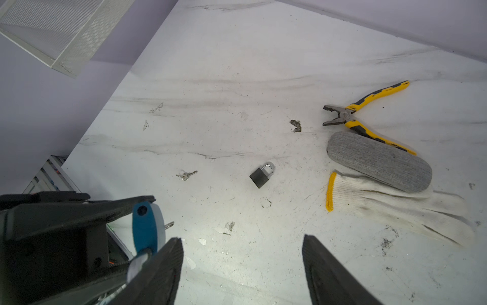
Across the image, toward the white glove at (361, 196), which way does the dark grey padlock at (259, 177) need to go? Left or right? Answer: right
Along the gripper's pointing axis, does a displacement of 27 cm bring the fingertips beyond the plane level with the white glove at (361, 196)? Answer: yes
